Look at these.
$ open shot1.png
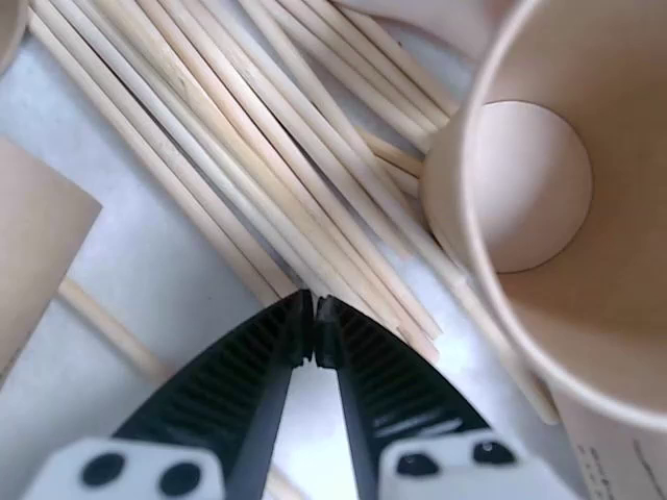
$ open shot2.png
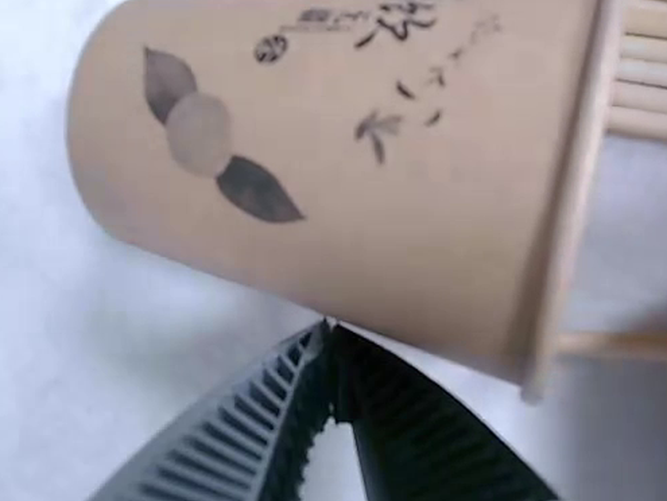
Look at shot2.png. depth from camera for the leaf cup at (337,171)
8.7 centimetres
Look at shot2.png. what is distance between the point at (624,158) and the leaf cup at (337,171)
7.7 centimetres
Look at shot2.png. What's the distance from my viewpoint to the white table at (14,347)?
14.5 centimetres
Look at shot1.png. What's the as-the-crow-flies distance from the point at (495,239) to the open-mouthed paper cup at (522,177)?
2.2 centimetres
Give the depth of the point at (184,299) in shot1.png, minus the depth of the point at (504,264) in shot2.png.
6.6 centimetres
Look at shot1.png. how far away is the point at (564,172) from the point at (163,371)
14.1 centimetres
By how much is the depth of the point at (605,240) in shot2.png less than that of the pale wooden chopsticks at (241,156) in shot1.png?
2.2 centimetres
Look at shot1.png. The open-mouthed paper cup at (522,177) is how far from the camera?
15.5 centimetres
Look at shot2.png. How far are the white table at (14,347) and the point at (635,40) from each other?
15.6 centimetres
